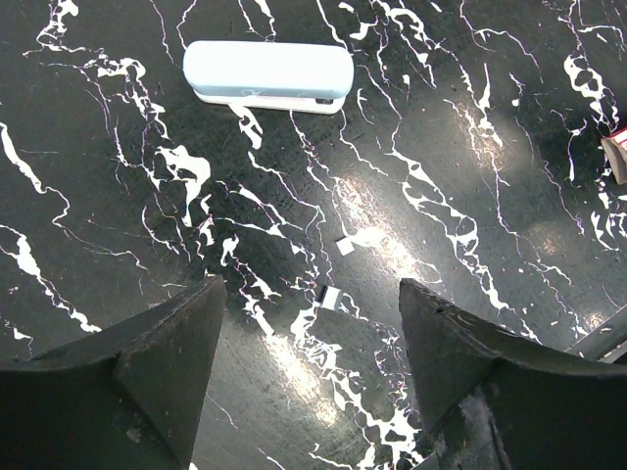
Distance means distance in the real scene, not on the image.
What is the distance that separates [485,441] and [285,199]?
22.2 cm

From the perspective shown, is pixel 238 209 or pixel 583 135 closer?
pixel 238 209

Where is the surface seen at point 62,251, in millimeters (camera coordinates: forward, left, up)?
(262, 175, -9)

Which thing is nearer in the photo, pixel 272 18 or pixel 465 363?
pixel 465 363

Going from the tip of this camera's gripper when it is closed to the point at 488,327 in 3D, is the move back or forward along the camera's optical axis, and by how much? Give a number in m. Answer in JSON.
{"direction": "back", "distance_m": 0.054}

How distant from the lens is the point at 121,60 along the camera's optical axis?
0.261 meters

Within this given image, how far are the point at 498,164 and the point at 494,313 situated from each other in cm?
11.9

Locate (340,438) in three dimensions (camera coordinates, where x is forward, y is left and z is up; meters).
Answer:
(0.294, -0.020, -0.155)

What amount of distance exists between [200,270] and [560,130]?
30.2 centimetres

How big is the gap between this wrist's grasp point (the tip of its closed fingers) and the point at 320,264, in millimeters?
136

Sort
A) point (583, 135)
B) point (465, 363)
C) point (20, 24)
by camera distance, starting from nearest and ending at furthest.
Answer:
point (465, 363) < point (20, 24) < point (583, 135)

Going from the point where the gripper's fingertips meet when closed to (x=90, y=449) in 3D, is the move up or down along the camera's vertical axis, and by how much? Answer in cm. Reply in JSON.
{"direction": "down", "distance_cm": 1.7}

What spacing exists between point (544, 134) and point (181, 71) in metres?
0.281

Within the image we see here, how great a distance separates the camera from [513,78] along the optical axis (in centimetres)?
29.7

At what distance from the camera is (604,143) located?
1.005 ft

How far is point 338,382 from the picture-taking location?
0.291m

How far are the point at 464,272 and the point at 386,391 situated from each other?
11.1cm

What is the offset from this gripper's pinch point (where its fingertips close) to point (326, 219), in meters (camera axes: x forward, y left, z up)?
(0.135, -0.011, 0.033)

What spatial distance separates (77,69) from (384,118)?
217mm

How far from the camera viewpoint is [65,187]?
10.24 inches

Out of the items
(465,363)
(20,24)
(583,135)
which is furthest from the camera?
(583,135)

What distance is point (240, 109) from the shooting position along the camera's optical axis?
27.2 centimetres

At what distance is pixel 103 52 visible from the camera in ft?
0.849

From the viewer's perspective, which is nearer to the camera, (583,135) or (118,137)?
(118,137)

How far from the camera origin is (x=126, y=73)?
0.261 metres

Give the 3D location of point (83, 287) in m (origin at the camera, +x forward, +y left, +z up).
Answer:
(0.265, 0.162, -0.034)

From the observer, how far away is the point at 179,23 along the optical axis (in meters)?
0.264
